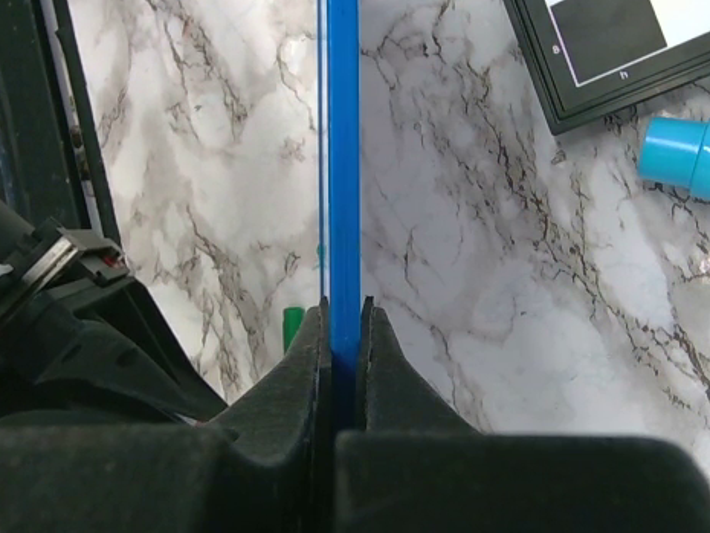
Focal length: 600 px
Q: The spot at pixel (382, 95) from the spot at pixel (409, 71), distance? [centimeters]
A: 1.8 cm
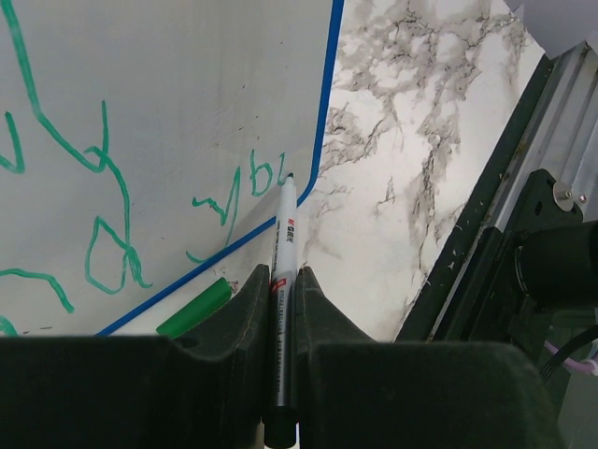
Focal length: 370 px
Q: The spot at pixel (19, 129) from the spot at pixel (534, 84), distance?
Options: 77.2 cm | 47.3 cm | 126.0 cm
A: 47.3 cm
